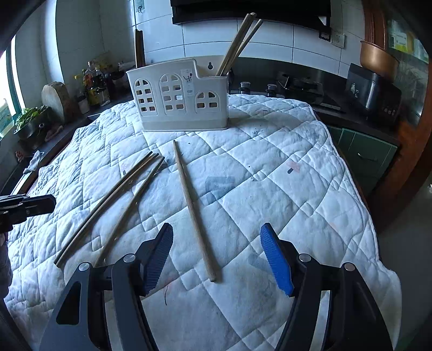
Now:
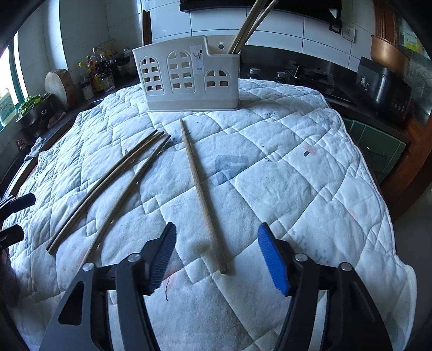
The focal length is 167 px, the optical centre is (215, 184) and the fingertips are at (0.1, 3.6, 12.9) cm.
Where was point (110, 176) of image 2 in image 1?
[111, 196]
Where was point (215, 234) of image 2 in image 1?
[205, 248]
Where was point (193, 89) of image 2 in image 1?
[185, 111]
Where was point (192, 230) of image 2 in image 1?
[186, 245]
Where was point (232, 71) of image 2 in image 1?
[221, 92]
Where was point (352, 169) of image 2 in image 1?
[336, 182]
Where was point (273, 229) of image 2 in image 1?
[256, 242]
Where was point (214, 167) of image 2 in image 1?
[204, 188]
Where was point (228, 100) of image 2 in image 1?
[217, 120]
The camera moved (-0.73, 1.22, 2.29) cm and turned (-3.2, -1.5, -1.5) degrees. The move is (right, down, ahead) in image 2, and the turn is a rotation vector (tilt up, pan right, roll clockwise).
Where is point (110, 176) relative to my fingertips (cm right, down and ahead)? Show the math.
Same point in image 1: (111, 196)
Lens distortion: too large to triangulate
Depth: about 18.1 cm
Right of the camera: about -13.3 cm
Down from the camera: about -1.0 cm
From the fingertips = (right, down, depth) - fingertips = (-13.3, -1.0, 18.1) - (0.1, 3.6, 12.9) = (-13.4, -4.6, 5.2) cm
Between the fingers? no
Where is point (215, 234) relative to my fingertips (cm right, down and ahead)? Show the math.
Same point in image 1: (205, 248)
Lens distortion: small
Corrected for the turn = (205, 248) rotated by (3.2, 1.5, 1.5) degrees = (208, 237)
Disparity in x = 208 - 215 = -7 px, too small to triangulate
Depth: about 13.5 cm
Right of the camera: about 0.0 cm
Down from the camera: about 4.3 cm
From the fingertips = (right, down, depth) - fingertips = (0.0, 4.3, 13.5) - (0.1, 3.6, 12.9) = (-0.1, 0.7, 0.6) cm
Between the fingers? yes
